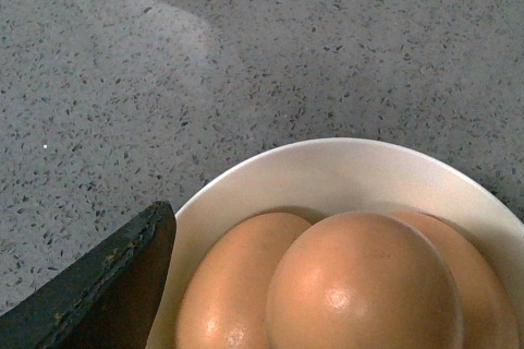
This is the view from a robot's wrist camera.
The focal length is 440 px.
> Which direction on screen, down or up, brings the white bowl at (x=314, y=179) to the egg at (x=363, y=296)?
down
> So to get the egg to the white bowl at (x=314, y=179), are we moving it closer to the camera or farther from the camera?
farther
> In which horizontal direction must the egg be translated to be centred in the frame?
left
